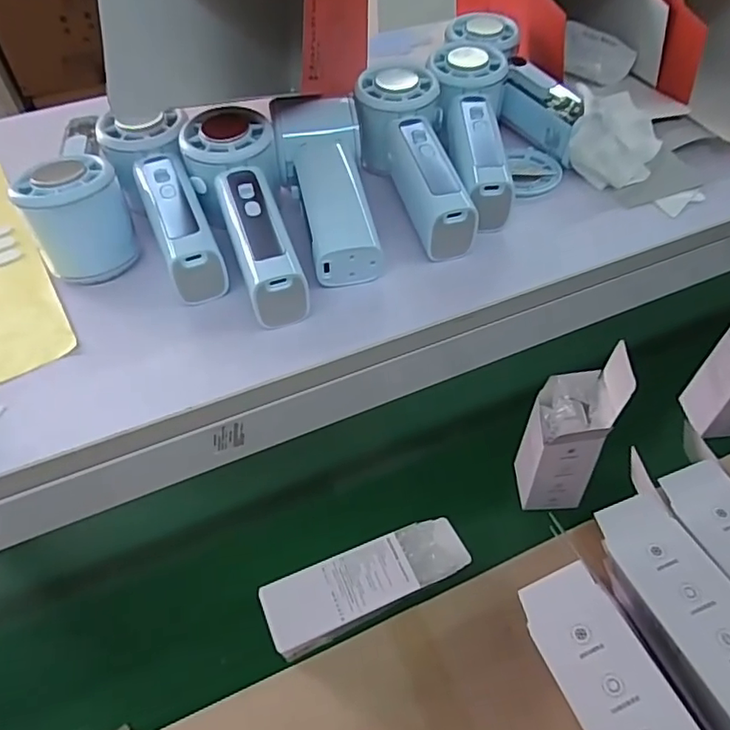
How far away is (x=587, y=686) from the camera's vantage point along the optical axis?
1.404ft

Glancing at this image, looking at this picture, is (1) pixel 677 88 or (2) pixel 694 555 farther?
(2) pixel 694 555

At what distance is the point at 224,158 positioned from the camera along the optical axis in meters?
0.349

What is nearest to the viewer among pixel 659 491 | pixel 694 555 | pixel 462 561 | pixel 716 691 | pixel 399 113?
pixel 399 113

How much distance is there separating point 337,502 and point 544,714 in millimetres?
442

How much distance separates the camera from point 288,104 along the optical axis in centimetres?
38.2

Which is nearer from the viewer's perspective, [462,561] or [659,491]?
[659,491]

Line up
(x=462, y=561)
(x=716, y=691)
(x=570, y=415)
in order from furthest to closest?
(x=462, y=561)
(x=570, y=415)
(x=716, y=691)

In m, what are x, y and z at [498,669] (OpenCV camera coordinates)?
(0.142, 0.324, 0.608)

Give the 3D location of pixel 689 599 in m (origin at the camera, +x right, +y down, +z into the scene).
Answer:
(0.263, 0.190, 0.462)

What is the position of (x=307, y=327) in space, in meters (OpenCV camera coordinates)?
(-0.035, -0.023, 0.348)

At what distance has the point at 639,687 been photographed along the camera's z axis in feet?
1.366

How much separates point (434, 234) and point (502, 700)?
0.507 m

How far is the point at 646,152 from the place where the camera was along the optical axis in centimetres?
40.9

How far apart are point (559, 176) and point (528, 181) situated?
0.023 meters

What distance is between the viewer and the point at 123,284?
0.364 metres

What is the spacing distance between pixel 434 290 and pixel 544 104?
0.569 feet

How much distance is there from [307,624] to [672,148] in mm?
553

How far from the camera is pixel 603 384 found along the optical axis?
0.640 meters

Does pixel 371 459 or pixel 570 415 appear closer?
pixel 570 415

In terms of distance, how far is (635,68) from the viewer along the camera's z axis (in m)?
0.471

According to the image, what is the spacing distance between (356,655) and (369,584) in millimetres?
84

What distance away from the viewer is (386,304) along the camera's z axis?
352 mm
